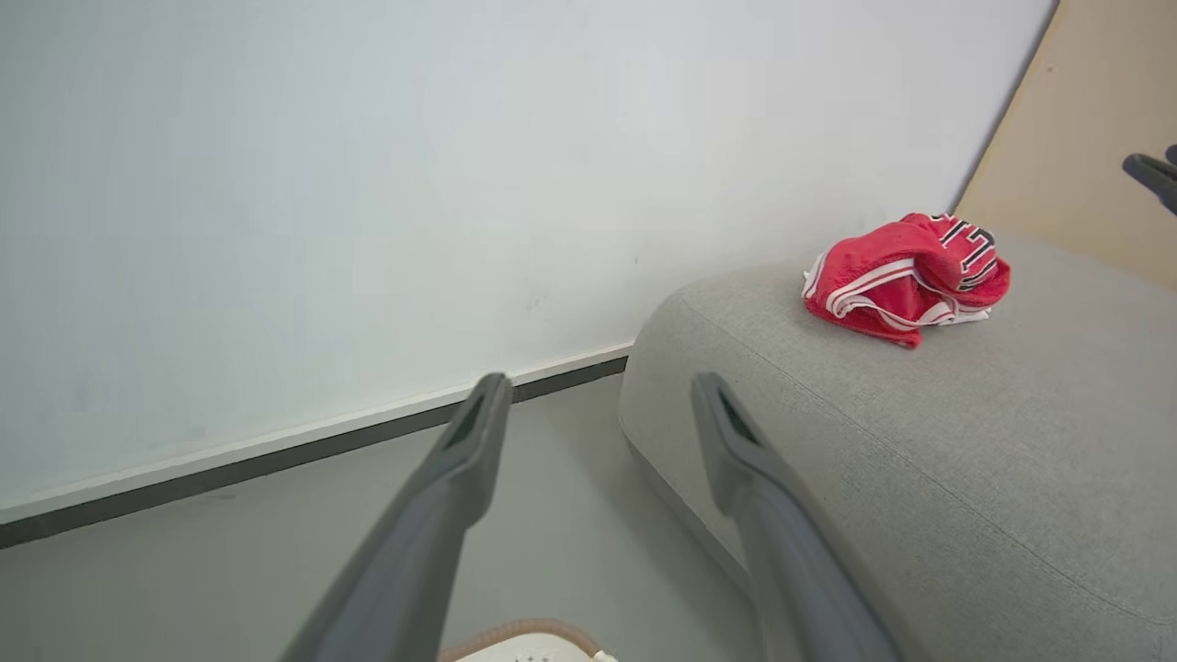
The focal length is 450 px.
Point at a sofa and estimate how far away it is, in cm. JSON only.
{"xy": [919, 478], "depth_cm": 35.9}
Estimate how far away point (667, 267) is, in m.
0.869
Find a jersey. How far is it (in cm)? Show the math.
Location: (906, 279)
Opposite edges: (882, 226), (923, 326)
Apparent size = √((923 - 882)² + (326 - 226)²) = 108 px
Real size ≈ 11.3 cm
Depth = focal length · real size / apparent size = 450 · 11.3 / 108 = 47.1 cm
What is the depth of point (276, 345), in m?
0.568
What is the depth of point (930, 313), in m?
0.459
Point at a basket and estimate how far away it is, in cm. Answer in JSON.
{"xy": [500, 633], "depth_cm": 38.1}
